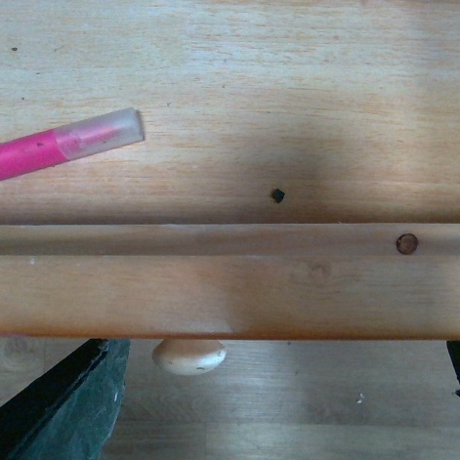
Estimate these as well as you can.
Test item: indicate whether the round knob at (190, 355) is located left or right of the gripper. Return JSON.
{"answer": "left"}
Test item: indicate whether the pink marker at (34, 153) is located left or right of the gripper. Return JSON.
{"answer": "left"}
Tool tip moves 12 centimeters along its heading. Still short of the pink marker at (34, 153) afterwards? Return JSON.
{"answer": false}
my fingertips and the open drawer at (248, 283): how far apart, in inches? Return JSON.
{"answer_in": 1.5}
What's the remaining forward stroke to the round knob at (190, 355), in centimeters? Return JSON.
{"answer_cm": 1.2}
